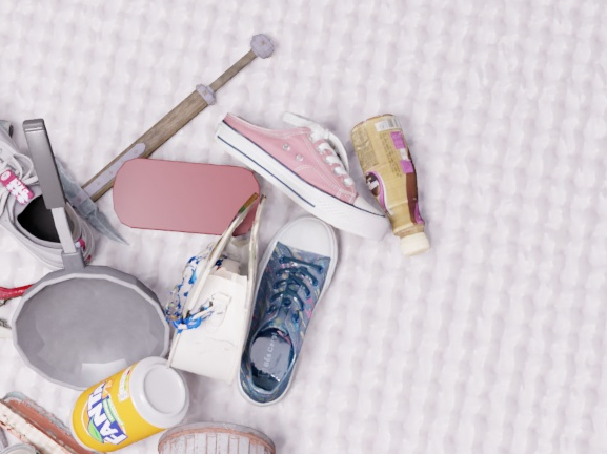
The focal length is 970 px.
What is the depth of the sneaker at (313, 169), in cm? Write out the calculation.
Opposite edges: (225, 114), (387, 232)
Real size across the line of sight: about 23.3 cm
Size in the image = sqrt((387 - 225)^2 + (232 - 114)^2) = 200 px
Distance from the camera = focal length * real size / size in the image = 970 * 23.3 / 200 = 113.0 cm
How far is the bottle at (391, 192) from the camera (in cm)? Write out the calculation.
Opposite edges: (370, 117), (419, 253)
Real size across the line of sight: about 17.0 cm
Size in the image = sqrt((419 - 370)^2 + (253 - 117)^2) = 145 px
Distance from the camera = focal length * real size / size in the image = 970 * 17.0 / 145 = 113.7 cm
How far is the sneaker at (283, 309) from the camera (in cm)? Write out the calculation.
Opposite edges: (317, 217), (246, 396)
Real size across the line of sight: about 22.1 cm
Size in the image = sqrt((317 - 246)^2 + (396 - 217)^2) = 193 px
Distance from the camera = focal length * real size / size in the image = 970 * 22.1 / 193 = 111.1 cm
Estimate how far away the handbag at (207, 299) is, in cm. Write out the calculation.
Opposite edges: (254, 194), (217, 380)
Real size across the line of sight: about 20.6 cm
Size in the image = sqrt((254 - 217)^2 + (380 - 194)^2) = 190 px
Distance from the camera = focal length * real size / size in the image = 970 * 20.6 / 190 = 105.2 cm
